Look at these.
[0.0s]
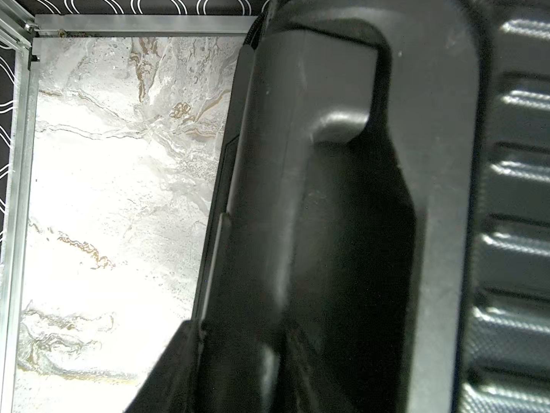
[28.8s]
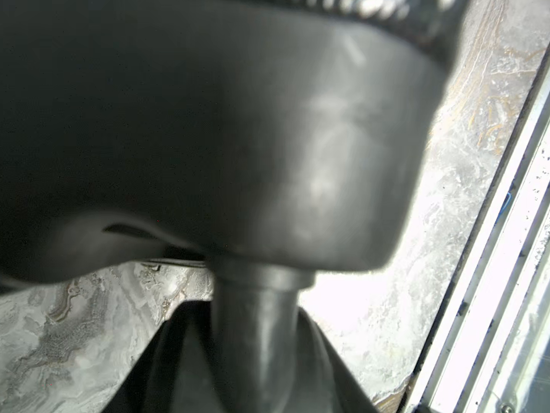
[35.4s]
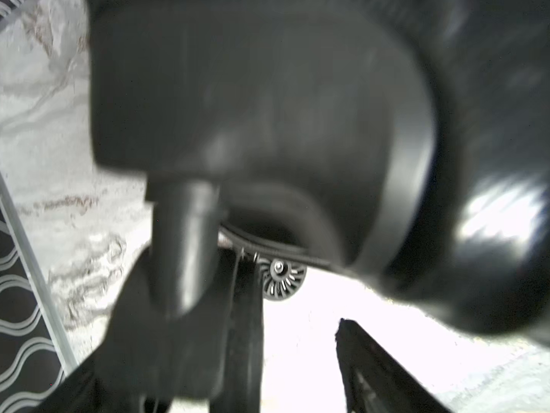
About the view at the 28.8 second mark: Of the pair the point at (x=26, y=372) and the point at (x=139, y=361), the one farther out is the point at (x=26, y=372).
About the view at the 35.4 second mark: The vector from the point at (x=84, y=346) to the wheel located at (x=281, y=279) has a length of 23.0 centimetres.
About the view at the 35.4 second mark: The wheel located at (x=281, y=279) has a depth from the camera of 25.8 centimetres.
